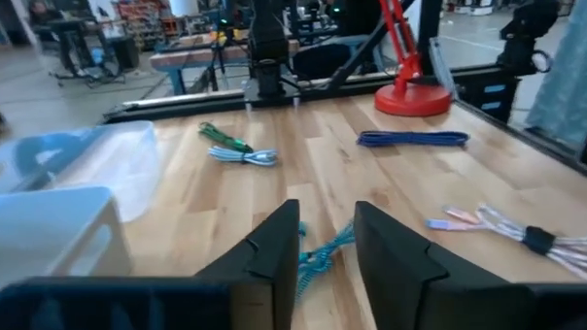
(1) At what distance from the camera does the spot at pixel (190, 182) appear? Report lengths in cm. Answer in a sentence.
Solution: The distance from the camera to the spot at pixel (190, 182) is 45.2 cm.
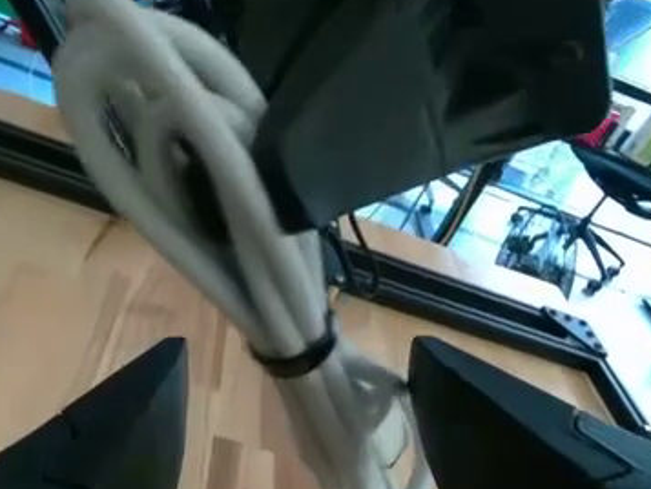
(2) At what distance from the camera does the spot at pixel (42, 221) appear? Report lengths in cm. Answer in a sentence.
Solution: The distance from the camera to the spot at pixel (42, 221) is 49.6 cm.
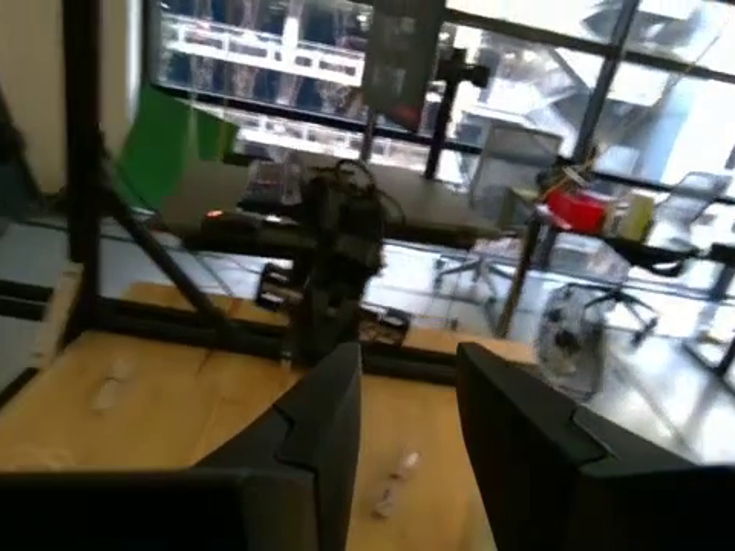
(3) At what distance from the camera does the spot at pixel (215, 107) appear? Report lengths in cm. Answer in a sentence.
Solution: The distance from the camera to the spot at pixel (215, 107) is 339.6 cm.
